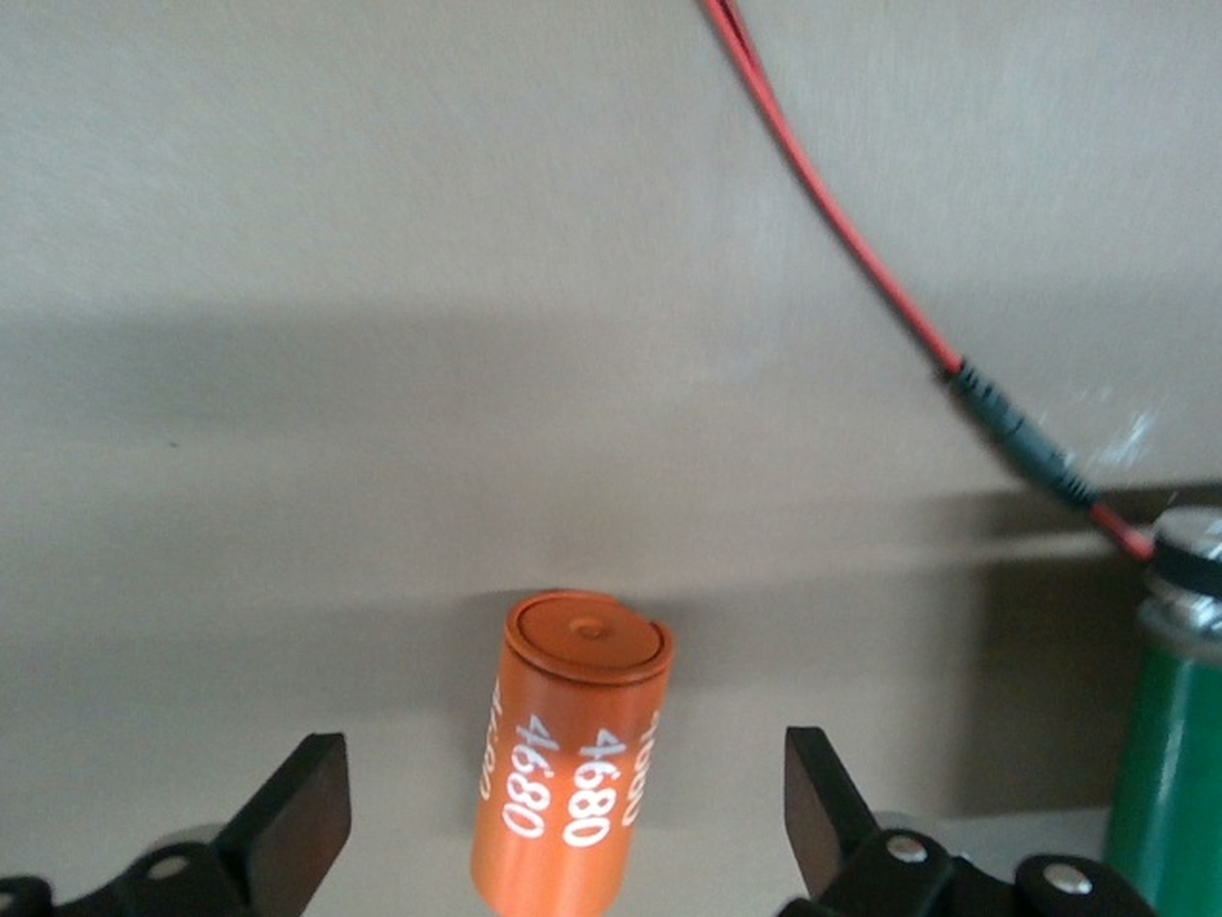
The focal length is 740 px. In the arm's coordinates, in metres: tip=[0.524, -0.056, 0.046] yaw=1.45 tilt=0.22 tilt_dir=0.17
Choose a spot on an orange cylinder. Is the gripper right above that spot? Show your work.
Orange cylinder: pixel (569, 755)
Going straight down, the gripper lands at: (570, 703)
Error right in the image ≈ 0.000 m
Error up in the image ≈ -0.014 m
Image right, in the arm's axes = (cos(yaw), sin(yaw)) = (cos(1.45), sin(1.45)) = (0.121, 0.993)
Image up, in the arm's axes = (-sin(yaw), cos(yaw)) = (-0.993, 0.121)
Move = error right × image right + error up × image up = 0.000 × (0.121, 0.993) + (-0.014) × (-0.993, 0.121) = (0.014, -0.002) m
New position = tip + move = (0.524, -0.056) + (0.014, -0.002) = (0.538, -0.058) m
Distance to move = √(0.014² + (-0.002)²) = 0.014 m
Lined up (within 0.02 m)? 0.014 < 0.02, so yes
